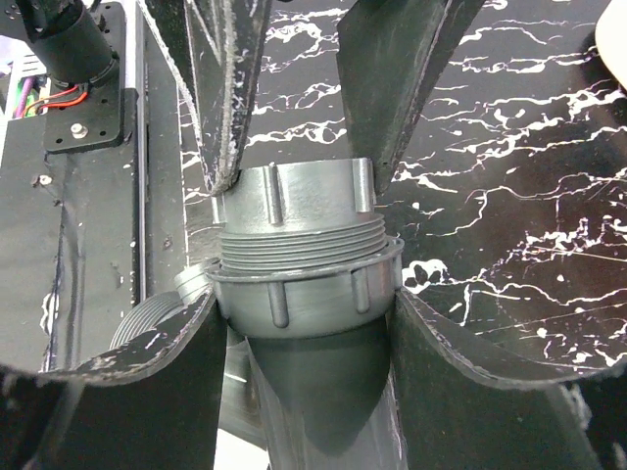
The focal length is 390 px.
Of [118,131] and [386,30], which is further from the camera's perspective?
[118,131]

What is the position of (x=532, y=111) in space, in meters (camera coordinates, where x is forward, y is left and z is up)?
(0.367, -0.208, 0.124)

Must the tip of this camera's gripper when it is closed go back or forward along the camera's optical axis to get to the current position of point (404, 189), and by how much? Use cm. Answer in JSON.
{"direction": "forward", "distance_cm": 18.5}

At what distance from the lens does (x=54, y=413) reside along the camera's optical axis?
0.153 ft

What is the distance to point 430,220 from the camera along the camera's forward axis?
322 millimetres

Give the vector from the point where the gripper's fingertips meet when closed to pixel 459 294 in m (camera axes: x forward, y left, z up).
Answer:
(0.147, -0.112, -0.023)

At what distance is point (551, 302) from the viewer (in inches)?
11.49

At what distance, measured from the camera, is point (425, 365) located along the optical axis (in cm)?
9.0

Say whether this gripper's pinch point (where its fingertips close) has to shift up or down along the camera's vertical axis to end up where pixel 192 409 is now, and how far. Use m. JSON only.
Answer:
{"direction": "down", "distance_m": 0.020}

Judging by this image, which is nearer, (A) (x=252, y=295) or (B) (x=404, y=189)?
(A) (x=252, y=295)

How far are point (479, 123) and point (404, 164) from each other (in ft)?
0.292

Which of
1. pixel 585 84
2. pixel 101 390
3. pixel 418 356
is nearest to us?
pixel 101 390

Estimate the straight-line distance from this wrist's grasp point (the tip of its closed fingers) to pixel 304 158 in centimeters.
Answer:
22.1

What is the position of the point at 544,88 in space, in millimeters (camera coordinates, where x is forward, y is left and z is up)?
(378, -226, 150)

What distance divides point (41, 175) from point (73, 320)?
0.471ft

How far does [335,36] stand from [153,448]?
0.433 meters

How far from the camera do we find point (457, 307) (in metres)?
0.292

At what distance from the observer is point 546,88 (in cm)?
37.8

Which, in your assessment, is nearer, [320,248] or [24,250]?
[320,248]

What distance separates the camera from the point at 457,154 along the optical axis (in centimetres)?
34.9

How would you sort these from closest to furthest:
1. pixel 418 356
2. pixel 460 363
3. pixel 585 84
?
pixel 460 363
pixel 418 356
pixel 585 84

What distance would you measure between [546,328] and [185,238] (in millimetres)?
293

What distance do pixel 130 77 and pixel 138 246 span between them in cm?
19.0

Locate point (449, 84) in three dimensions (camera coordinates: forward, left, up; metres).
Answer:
(0.383, -0.132, 0.155)

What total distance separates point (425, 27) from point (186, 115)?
30.8 centimetres

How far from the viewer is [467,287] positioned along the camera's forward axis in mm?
298

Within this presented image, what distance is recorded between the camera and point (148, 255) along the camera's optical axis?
1.059 feet
